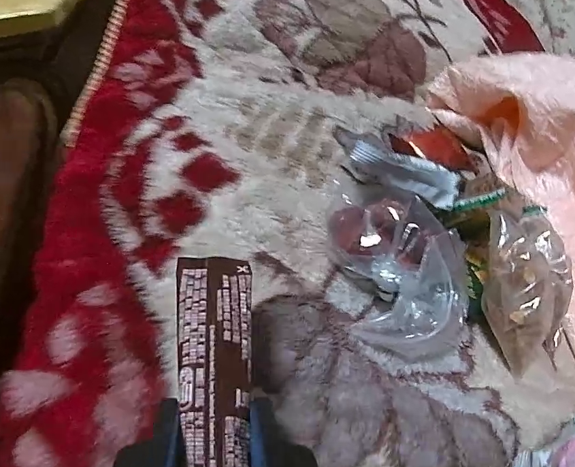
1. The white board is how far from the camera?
I don't see any white board in this image.
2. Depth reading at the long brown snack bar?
Relative to the camera, the long brown snack bar sits at a depth of 11.9 cm.
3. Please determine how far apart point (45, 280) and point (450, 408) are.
The direct distance between point (45, 280) and point (450, 408) works out to 19.6 cm.
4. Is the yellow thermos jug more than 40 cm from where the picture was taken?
No yellow thermos jug in view, so I can't say.
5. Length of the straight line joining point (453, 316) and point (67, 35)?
The segment joining point (453, 316) and point (67, 35) has a length of 45.3 cm.
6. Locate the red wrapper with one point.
(435, 145)
